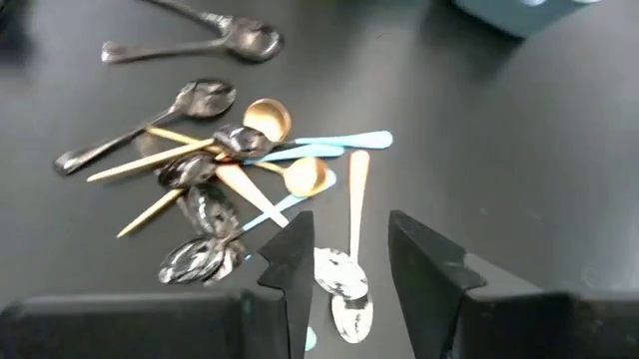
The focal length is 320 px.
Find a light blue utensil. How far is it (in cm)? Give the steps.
Position in the image: (375, 140)
Edges: (294, 140), (392, 140)
Size in pixels = 392 − 294 = 98 px
Physical size ≈ 10.3 cm
Distance from the camera = focal length × physical size ÷ size in pixels = 320 × 10.3 ÷ 98 = 33.6 cm
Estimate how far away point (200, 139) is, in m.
0.31
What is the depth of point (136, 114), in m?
0.30
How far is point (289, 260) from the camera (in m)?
0.07
